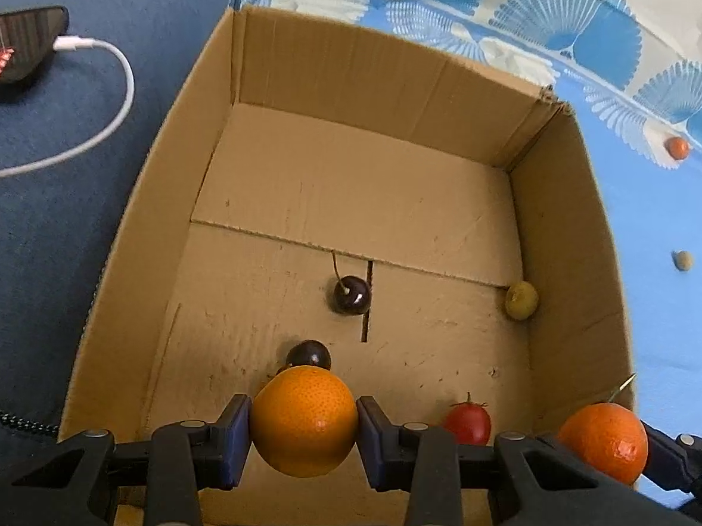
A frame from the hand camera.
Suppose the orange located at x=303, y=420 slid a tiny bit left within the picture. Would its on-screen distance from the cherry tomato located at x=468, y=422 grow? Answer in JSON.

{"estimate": "yes"}

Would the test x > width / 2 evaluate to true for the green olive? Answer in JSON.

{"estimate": "yes"}

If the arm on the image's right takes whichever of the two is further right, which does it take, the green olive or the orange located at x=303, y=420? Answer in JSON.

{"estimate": "the green olive"}

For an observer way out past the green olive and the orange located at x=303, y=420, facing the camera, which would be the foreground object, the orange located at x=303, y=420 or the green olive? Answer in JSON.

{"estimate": "the green olive"}

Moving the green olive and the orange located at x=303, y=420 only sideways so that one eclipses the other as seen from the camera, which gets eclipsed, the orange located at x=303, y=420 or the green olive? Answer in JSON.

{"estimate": "the green olive"}

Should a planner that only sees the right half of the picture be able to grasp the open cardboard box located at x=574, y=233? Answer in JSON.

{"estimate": "yes"}

